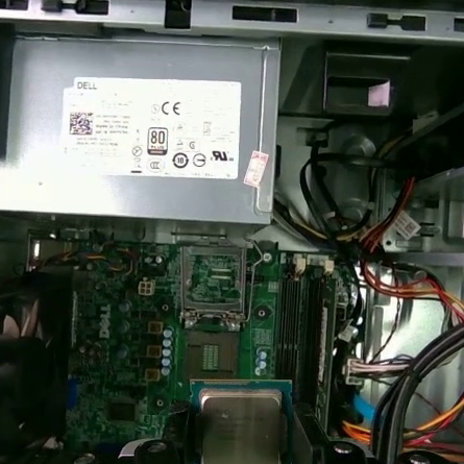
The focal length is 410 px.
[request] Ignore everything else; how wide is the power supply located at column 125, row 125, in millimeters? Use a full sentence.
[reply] The physical width of the power supply located at column 125, row 125 comes out to 78 mm.
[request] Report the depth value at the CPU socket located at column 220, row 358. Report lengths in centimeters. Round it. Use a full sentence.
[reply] The distance between the lens and the CPU socket located at column 220, row 358 is 32 cm.
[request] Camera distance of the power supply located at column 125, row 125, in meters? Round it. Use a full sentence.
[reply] The power supply located at column 125, row 125 lies at roughly 0.18 m from the camera.
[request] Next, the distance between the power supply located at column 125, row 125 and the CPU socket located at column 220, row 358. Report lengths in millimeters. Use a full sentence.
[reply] Measured point to point, the power supply located at column 125, row 125 and the CPU socket located at column 220, row 358 are 200 mm apart.
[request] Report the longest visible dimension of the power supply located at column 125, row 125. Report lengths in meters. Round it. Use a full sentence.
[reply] The true length of the power supply located at column 125, row 125, not its pixel size, is 0.12 m.
